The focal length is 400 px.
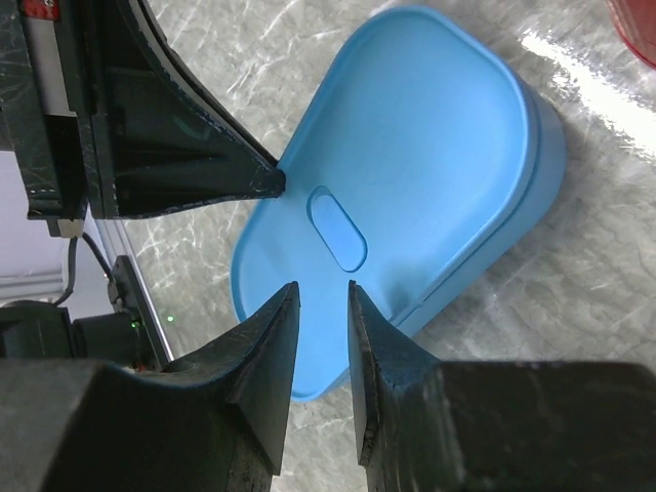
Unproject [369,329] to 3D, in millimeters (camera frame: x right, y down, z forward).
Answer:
(8, 21, 100)

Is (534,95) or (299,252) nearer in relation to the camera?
(534,95)

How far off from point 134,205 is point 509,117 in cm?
15.2

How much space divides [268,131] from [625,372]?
0.944ft

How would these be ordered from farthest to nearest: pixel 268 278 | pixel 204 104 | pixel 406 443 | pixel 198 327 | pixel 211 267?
pixel 198 327 > pixel 211 267 > pixel 268 278 > pixel 204 104 > pixel 406 443

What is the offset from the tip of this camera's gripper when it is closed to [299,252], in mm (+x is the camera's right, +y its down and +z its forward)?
(-13, -14, 55)

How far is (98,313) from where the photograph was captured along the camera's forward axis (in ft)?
1.897

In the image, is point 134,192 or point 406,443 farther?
point 134,192

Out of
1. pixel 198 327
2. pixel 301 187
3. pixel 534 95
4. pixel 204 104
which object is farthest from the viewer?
pixel 198 327

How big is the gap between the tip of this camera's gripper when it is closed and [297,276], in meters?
0.058

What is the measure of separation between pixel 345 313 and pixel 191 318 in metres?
0.256

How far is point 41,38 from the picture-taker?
0.380 feet

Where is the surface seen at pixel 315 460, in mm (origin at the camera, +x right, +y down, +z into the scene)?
(-14, 149, 276)

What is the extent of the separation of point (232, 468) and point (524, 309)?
0.148m

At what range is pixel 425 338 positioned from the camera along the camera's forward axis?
212mm

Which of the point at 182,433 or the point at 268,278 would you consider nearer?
the point at 182,433

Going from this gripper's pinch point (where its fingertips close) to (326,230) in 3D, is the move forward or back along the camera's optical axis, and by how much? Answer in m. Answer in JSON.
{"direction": "forward", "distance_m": 0.042}

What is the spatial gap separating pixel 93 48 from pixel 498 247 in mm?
159

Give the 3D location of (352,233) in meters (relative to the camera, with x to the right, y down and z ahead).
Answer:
(0.007, -0.005, 0.180)

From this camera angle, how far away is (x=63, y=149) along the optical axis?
146 mm

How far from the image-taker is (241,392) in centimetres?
7.1

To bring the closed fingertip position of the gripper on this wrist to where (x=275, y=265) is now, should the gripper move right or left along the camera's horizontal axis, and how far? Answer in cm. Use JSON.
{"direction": "left", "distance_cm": 2.7}

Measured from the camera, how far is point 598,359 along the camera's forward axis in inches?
6.24

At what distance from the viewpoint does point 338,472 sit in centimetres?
26.1

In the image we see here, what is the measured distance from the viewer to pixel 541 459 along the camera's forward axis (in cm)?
2.9

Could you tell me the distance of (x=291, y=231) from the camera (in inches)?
8.17

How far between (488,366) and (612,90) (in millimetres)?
164
